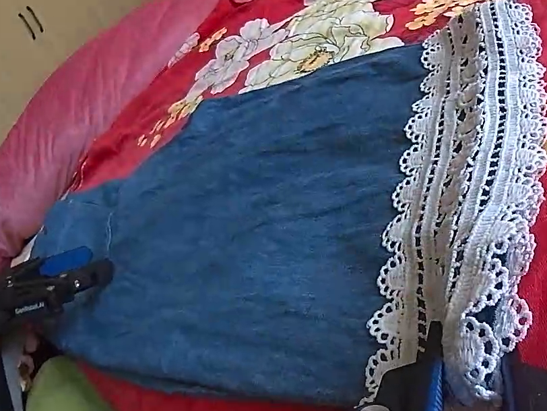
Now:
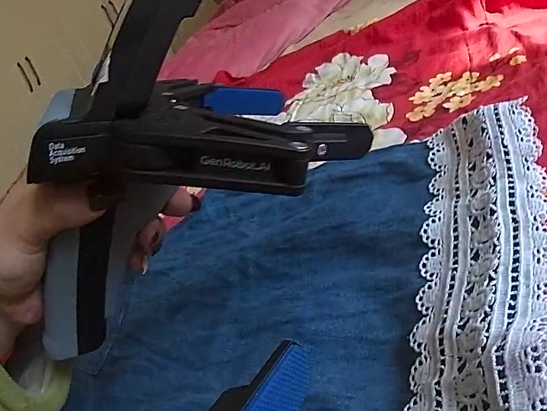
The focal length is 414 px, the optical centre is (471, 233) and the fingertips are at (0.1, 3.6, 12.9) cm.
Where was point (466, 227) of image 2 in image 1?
[452, 121]
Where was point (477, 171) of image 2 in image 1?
[469, 66]
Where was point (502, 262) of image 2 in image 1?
[482, 149]
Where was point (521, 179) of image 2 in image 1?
[514, 70]
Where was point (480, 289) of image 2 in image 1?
[457, 179]
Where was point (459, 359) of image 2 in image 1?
[436, 262]
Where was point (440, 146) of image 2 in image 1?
[435, 46]
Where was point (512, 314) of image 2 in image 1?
[485, 200]
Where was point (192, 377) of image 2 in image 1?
[171, 294]
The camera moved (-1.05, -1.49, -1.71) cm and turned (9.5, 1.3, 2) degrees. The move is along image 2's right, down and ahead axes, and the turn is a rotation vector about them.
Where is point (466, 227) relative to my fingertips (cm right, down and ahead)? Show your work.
Match in image 1: (452, 121)
Lens distortion: too large to triangulate
Estimated depth ≈ 20.1 cm
Right of the camera = (x − centre x) × depth ÷ focal length = (466 − 471) × 20.1 ÷ 414 = -0.2 cm
Down from the camera = (y − centre y) × depth ÷ focal length = (227 − 233) × 20.1 ÷ 414 = -0.3 cm
From the fingertips = (right, down, depth) − fingertips = (-0.2, -0.3, 20.1) − (0.1, 3.6, 12.9) = (-0.3, -3.9, 7.2) cm
Would closing now pinch that exact spot? no
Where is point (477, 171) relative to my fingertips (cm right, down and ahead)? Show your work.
Match in image 1: (469, 66)
Lens distortion: too large to triangulate
Estimated depth ≈ 22.0 cm
Right of the camera = (x − centre x) × depth ÷ focal length = (477 − 471) × 22.0 ÷ 414 = 0.3 cm
Down from the camera = (y − centre y) × depth ÷ focal length = (171 − 233) × 22.0 ÷ 414 = -3.3 cm
From the fingertips = (right, down, depth) − fingertips = (0.3, -3.3, 22.0) − (0.1, 3.6, 12.9) = (0.2, -6.9, 9.1) cm
Would closing now pinch that exact spot? no
